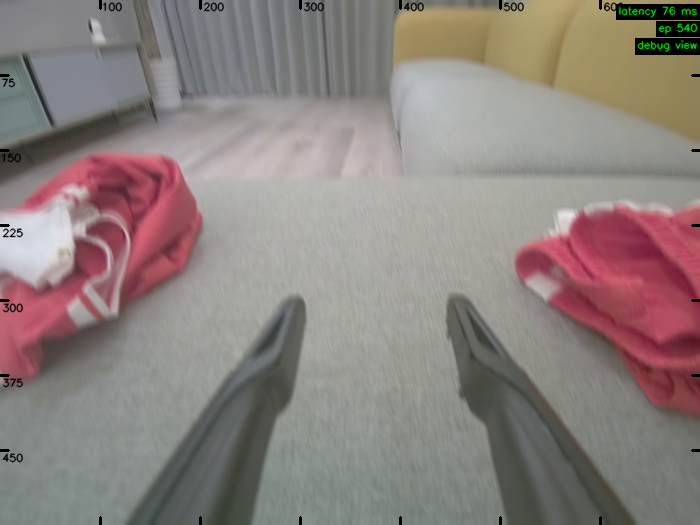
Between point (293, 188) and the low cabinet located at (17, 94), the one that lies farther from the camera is the low cabinet located at (17, 94).
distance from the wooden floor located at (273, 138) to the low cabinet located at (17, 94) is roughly 115.6 centimeters
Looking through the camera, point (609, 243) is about 19.3 centimeters away.
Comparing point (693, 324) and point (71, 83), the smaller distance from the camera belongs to point (693, 324).
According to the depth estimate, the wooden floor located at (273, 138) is 211.7 centimeters from the camera.
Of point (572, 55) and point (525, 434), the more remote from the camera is point (572, 55).
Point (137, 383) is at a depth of 18.2 centimeters.
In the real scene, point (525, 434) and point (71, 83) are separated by 257.2 centimeters, point to point.
